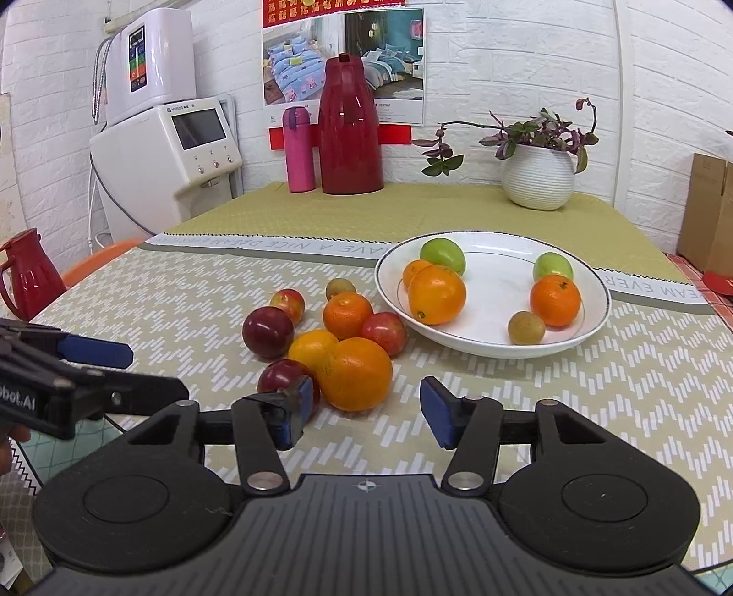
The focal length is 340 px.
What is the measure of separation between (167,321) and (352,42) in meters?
0.690

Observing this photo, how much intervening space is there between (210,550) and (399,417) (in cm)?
16.4

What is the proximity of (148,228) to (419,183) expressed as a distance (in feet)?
2.378

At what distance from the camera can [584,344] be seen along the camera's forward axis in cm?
22.9

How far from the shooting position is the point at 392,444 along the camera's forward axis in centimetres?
17.5

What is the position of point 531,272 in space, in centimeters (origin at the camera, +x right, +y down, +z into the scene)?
(16.1, -2.6, 31.2)

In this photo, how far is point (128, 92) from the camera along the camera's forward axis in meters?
0.603

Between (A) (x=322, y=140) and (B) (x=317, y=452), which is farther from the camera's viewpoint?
(A) (x=322, y=140)

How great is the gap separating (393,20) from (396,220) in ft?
1.602

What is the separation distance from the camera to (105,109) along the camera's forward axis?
705 millimetres

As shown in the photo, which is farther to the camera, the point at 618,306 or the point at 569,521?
the point at 618,306

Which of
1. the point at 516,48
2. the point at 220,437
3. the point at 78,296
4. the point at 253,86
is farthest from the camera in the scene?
the point at 253,86

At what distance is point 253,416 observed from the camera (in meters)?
0.081

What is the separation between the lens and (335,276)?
1.156 feet

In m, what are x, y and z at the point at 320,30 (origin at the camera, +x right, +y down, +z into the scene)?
(-0.112, -0.620, 0.602)

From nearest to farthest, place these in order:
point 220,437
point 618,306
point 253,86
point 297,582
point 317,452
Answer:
point 297,582 → point 220,437 → point 317,452 → point 618,306 → point 253,86

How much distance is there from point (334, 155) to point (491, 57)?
40.3 centimetres

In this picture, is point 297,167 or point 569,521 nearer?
point 569,521

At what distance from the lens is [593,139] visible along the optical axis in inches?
16.21

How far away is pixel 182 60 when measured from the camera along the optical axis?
2.046 feet

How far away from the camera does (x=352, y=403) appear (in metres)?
0.183

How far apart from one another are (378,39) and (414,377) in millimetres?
722

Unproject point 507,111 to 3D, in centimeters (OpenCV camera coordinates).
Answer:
(29.4, -39.7, 60.1)
